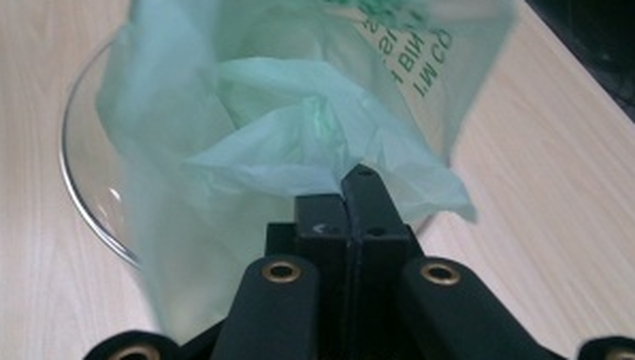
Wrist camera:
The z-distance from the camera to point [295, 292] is 7 centimetres.
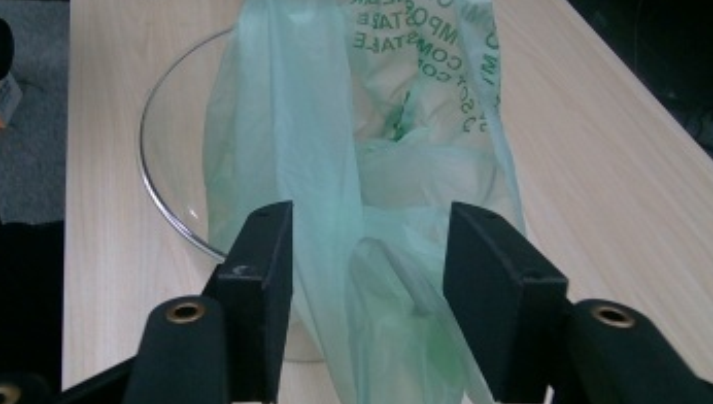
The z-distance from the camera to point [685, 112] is 159 centimetres.
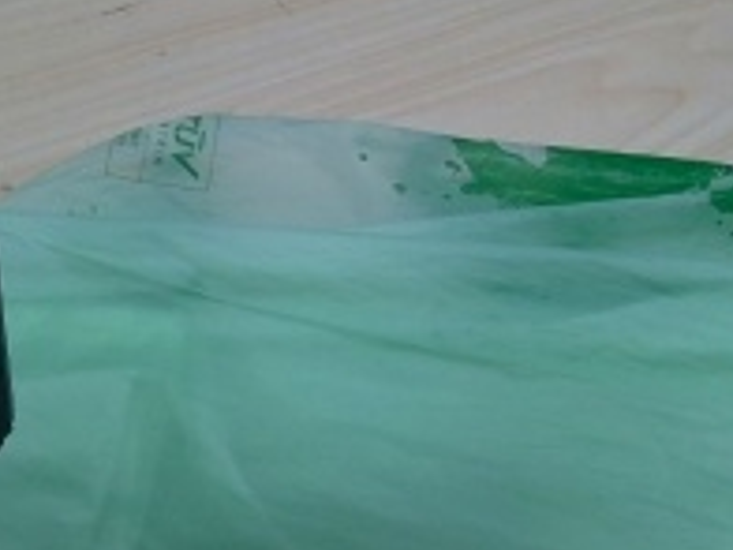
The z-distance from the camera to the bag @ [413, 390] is 16 centimetres.
